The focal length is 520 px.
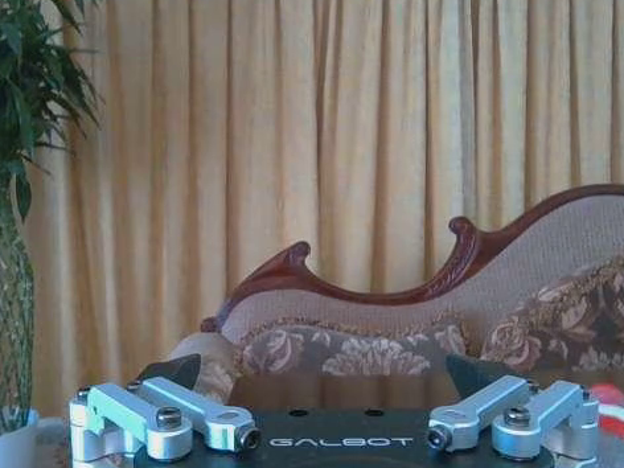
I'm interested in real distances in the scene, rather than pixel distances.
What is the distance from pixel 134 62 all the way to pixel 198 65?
28.0cm

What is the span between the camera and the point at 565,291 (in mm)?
1595

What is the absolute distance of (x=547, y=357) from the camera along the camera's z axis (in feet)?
4.95

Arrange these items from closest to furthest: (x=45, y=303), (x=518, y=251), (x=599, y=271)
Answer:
(x=599, y=271)
(x=518, y=251)
(x=45, y=303)

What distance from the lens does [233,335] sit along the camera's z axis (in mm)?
1705

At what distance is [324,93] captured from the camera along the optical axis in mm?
2304

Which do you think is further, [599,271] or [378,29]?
[378,29]

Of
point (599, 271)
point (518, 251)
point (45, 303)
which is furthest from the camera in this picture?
point (45, 303)

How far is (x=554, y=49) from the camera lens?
237.5 cm

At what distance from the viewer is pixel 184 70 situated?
7.439 ft

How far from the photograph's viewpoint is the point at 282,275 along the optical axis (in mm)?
1784

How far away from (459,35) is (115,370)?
6.911ft

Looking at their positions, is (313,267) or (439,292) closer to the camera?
(439,292)

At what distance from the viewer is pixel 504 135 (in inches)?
92.98

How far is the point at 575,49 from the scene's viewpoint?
238.3 centimetres

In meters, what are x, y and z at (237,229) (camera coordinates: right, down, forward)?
(-0.335, -0.020, 2.326)

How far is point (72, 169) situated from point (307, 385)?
2010mm

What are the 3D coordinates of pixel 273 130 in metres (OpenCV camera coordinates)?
(-0.174, -0.458, 2.313)

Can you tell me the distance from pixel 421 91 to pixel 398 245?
0.68 meters

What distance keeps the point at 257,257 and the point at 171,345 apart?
558 millimetres

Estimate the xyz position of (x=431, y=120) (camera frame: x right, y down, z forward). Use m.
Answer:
(0.527, -0.499, 2.325)

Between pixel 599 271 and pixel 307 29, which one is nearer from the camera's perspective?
pixel 599 271

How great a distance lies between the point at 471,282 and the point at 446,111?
2.819ft
